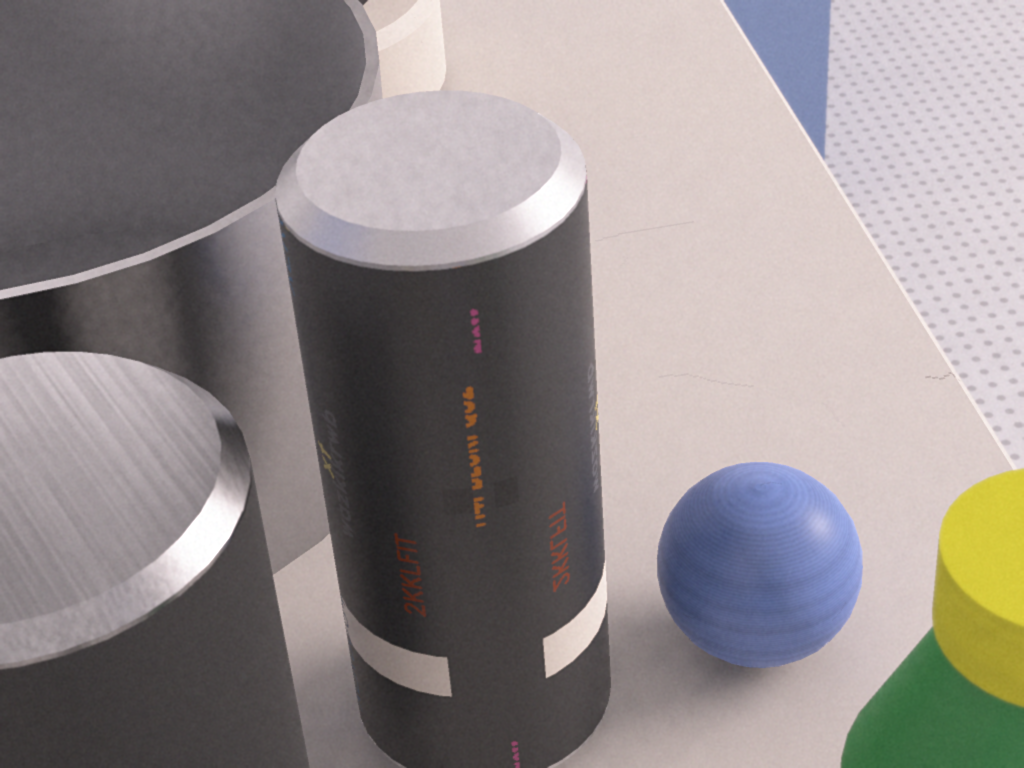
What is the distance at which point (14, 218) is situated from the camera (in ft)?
1.801

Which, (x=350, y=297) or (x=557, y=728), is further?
(x=557, y=728)

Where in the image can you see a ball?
(759, 564)

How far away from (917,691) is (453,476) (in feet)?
0.365

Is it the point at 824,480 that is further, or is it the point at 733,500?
the point at 824,480

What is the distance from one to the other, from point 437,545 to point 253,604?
4.6 cm

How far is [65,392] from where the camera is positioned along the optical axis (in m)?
0.324

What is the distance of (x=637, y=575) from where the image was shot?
439mm

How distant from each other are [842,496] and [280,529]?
0.130 metres

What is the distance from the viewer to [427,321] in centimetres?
31.8

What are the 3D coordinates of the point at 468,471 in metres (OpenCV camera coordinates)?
(-0.008, 0.015, 0.338)

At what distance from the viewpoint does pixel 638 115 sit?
0.599m

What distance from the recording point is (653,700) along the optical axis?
1.343ft

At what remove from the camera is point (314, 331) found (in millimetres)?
332

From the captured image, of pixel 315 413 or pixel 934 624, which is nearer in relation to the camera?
pixel 934 624

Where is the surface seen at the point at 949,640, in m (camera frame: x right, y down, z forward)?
(0.053, 0.031, 0.238)

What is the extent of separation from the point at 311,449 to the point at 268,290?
4.8 centimetres

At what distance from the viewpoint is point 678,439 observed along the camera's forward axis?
476 mm
